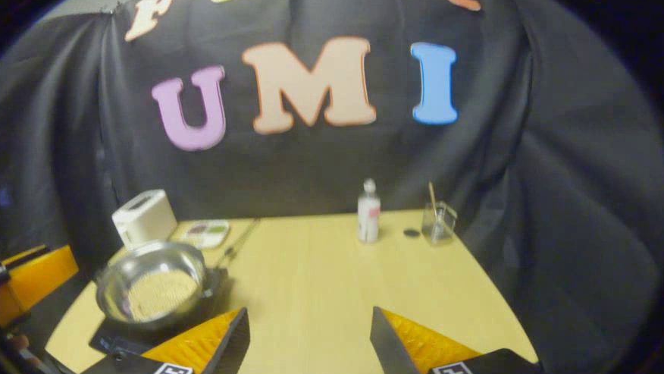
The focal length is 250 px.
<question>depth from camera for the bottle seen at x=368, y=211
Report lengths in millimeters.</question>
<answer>Approx. 639 mm</answer>
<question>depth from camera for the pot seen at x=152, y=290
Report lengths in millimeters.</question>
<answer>Approx. 377 mm</answer>
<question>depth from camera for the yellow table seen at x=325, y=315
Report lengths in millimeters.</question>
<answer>Approx. 426 mm</answer>
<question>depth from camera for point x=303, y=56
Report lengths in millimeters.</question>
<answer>Approx. 601 mm</answer>
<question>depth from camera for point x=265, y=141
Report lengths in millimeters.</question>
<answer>Approx. 711 mm</answer>
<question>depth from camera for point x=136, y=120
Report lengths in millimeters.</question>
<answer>Approx. 596 mm</answer>
